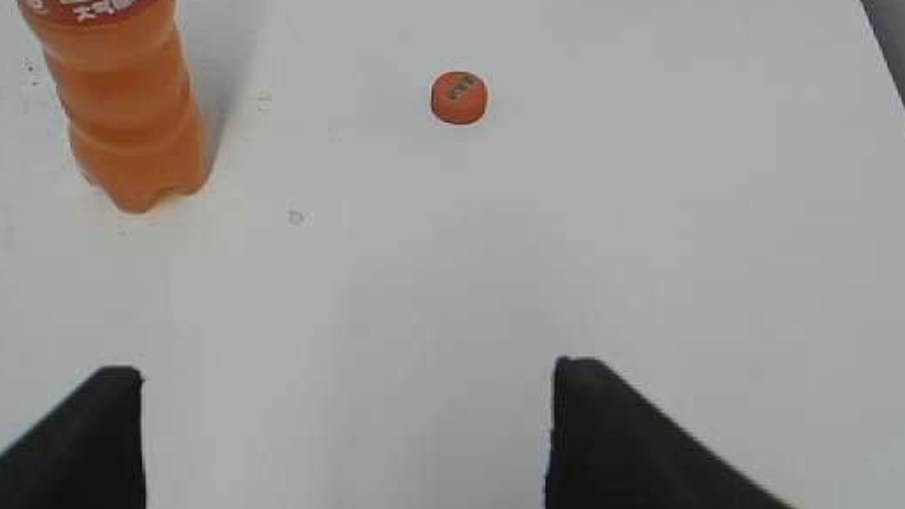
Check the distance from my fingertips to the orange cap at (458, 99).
352 mm
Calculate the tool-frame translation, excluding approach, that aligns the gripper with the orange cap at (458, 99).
right: 63 mm, then down: 41 mm
